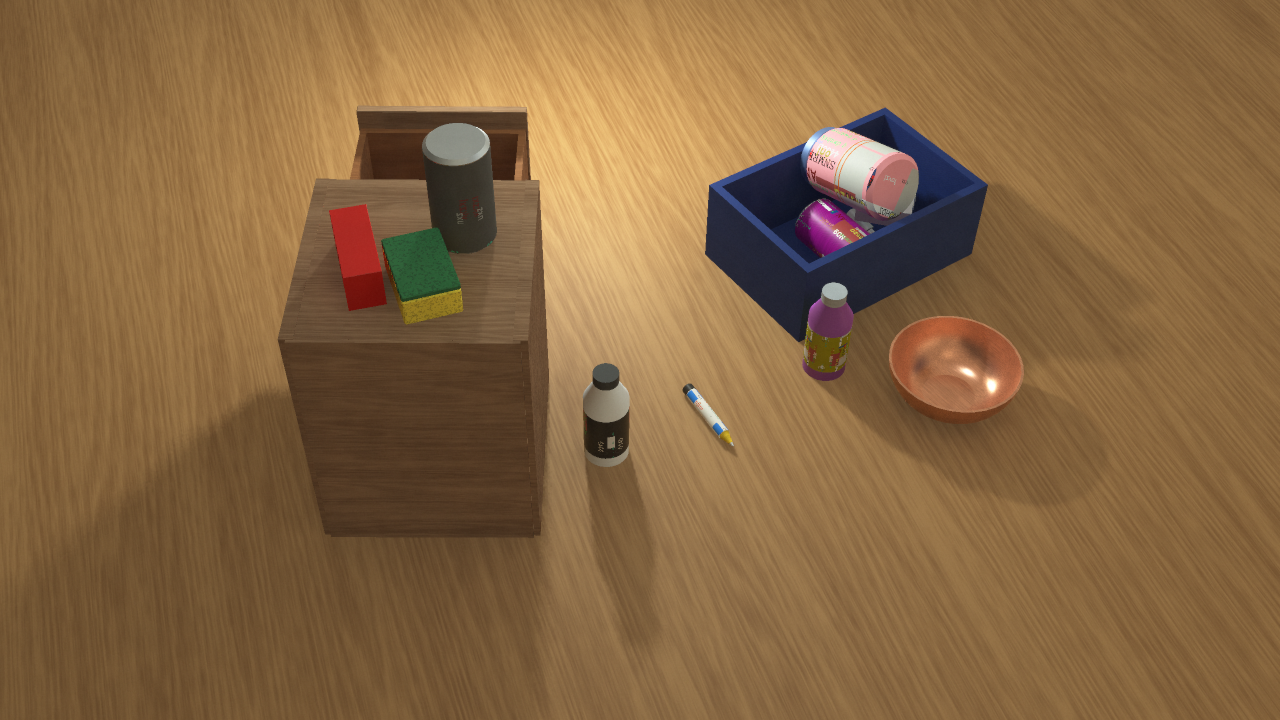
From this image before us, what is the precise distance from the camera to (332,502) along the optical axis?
1554 mm

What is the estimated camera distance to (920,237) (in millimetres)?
1834

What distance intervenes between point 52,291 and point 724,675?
1023 mm

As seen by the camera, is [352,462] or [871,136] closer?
[352,462]

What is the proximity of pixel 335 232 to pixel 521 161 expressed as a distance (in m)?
0.292

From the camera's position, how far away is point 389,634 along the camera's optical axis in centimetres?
151.2

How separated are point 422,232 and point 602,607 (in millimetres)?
444

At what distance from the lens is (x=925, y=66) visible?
7.348ft

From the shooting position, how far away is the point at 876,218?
71.78 inches

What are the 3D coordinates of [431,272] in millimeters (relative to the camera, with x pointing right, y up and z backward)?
(-202, 85, -1391)

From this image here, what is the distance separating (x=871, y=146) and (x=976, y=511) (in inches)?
19.32

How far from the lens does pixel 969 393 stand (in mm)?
1755

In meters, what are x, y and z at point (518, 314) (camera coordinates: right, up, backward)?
(-0.119, 0.045, -1.405)

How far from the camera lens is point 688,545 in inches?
62.86

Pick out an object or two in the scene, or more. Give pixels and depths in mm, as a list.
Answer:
- bottle (606, 417): 1611 mm
- jar (860, 172): 1803 mm

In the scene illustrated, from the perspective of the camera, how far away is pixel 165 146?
6.822 feet

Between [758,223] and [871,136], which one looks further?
[871,136]

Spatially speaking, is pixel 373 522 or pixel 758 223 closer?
pixel 373 522
